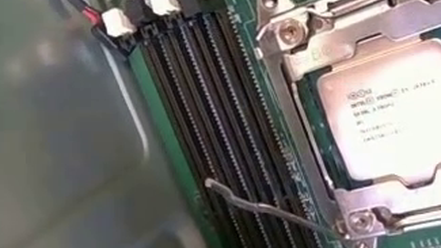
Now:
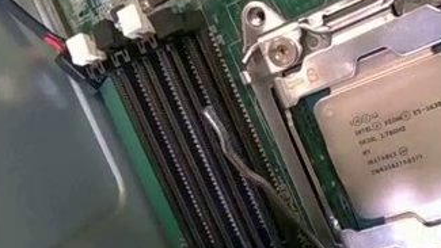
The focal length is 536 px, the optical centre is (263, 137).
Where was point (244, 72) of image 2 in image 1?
[257, 48]
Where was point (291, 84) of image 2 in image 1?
[297, 61]
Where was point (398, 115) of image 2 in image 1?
[388, 92]
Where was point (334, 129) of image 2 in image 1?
[333, 101]
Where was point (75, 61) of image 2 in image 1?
[109, 33]
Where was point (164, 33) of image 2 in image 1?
[189, 11]
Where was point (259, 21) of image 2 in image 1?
[272, 3]
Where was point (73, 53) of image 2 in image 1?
[108, 26]
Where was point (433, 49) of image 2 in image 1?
[421, 36]
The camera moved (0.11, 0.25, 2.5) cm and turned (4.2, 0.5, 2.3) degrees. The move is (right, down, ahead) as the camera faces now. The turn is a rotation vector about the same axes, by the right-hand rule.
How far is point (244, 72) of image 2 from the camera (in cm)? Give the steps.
Same point in image 1: (257, 48)
Lens distortion: small
Without the rotation = (257, 48) rotated by (-4.2, -0.5, -2.3) degrees = (250, 88)
Parallax in y = 88 − 72 = 16 px
Pixels from centre = 88 − 137 = -49 px
Depth = (focal length × move down − pixels from centre × move ahead) ÷ parallax = (536 × 0.25 − (-49) × 2.5) ÷ 16 = (134 − (-122.5)) ÷ 16 = 256.5 ÷ 16 = 16.0 cm
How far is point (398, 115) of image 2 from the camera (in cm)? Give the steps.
Same point in image 1: (388, 92)
Lens distortion: small
Without the rotation = (388, 92) rotated by (-4.2, -0.5, -2.3) degrees = (382, 127)
Parallax in x = 382 − 398 = -16 px
Pixels from centre = 382 − 263 = 119 px
Depth = (focal length × move right − pixels from centre × move ahead) ÷ parallax = (536 × 0.11 − 119 × 2.5) ÷ (-16) = (58.96 − 297.5) ÷ (-16) = -238.54 ÷ (-16) = 14.9 cm
